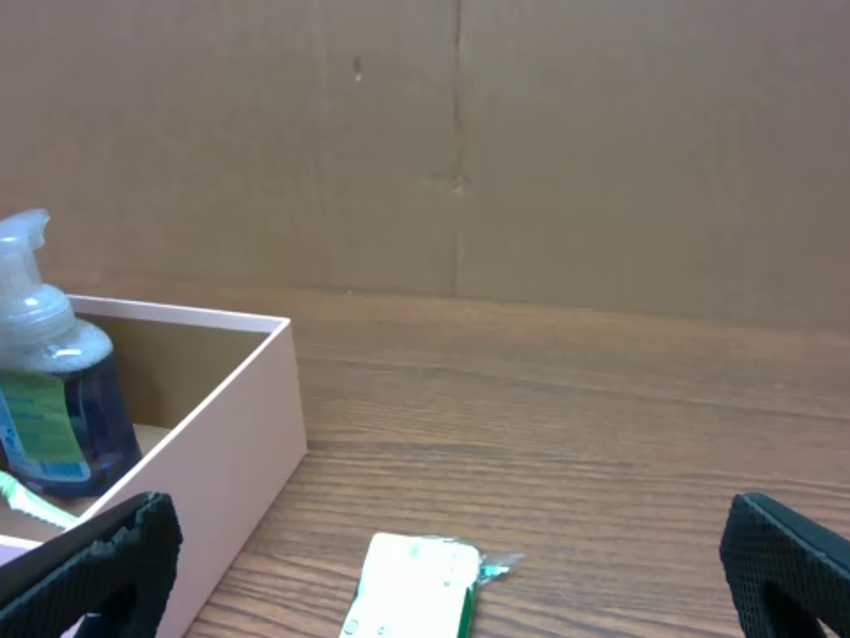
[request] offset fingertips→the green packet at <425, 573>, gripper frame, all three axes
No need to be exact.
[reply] 1 cm to the left, then 16 cm down, then 13 cm forward
